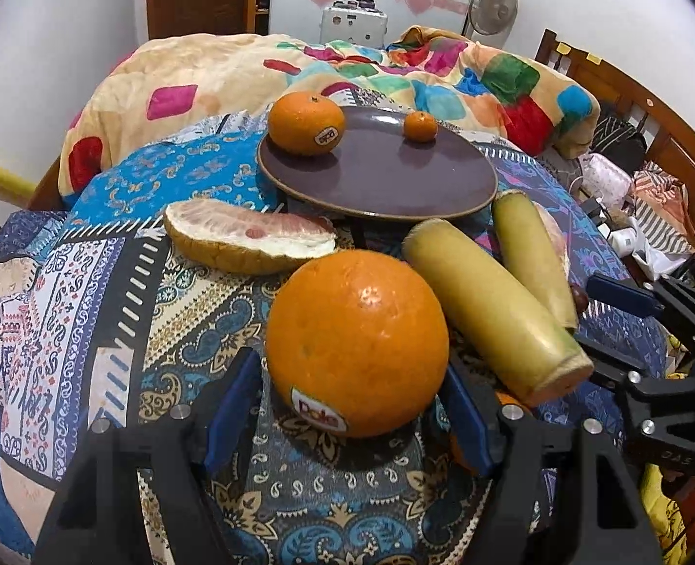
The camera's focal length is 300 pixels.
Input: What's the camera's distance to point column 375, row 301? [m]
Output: 0.08 m.
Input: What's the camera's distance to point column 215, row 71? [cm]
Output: 43 cm.
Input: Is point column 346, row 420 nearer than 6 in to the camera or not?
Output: Yes.
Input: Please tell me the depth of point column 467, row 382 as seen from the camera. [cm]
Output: 9 cm.
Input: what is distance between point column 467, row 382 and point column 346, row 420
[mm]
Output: 40 mm.
